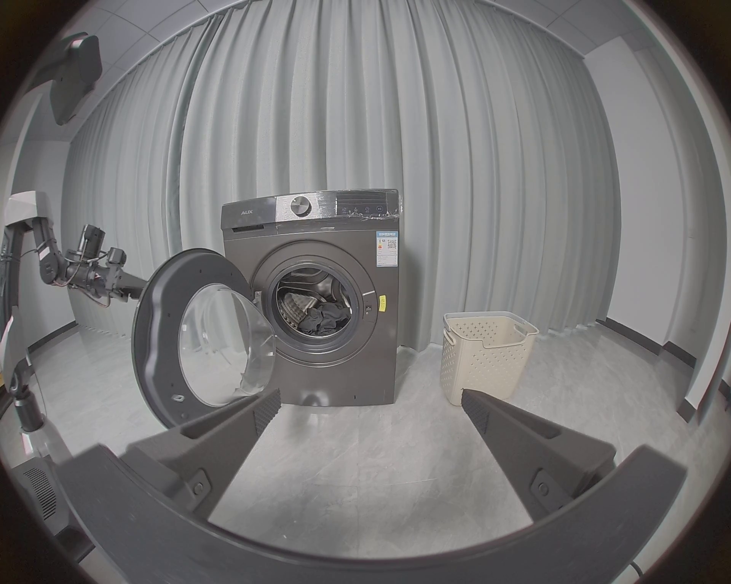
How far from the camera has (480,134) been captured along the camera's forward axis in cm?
82.2

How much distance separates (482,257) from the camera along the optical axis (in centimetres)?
102.7

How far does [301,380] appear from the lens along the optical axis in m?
0.724

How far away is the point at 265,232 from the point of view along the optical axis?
56.9cm

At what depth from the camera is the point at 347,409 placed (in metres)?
0.772

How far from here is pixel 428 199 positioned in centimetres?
93.7

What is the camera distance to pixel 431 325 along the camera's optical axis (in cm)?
120.0

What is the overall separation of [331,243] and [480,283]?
920 millimetres

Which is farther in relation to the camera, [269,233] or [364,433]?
[364,433]

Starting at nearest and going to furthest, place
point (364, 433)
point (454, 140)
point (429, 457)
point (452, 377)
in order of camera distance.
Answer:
point (429, 457)
point (364, 433)
point (452, 377)
point (454, 140)

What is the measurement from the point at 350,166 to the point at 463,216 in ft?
2.140

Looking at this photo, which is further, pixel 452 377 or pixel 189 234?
pixel 189 234

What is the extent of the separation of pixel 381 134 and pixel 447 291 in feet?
3.050

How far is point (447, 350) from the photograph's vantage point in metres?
0.798

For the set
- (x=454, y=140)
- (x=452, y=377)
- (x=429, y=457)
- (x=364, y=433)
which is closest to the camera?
(x=429, y=457)

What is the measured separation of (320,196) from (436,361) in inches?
40.74

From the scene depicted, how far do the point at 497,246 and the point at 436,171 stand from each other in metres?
0.548

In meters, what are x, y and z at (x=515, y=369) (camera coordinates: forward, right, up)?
(0.673, 0.626, -0.326)

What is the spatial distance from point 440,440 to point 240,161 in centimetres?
160.3

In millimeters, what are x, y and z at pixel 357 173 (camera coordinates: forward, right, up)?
(937, -44, 618)

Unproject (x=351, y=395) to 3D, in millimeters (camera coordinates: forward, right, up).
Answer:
(750, -56, -426)

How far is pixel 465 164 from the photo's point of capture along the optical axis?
87.4 centimetres

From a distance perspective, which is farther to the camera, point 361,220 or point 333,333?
point 333,333
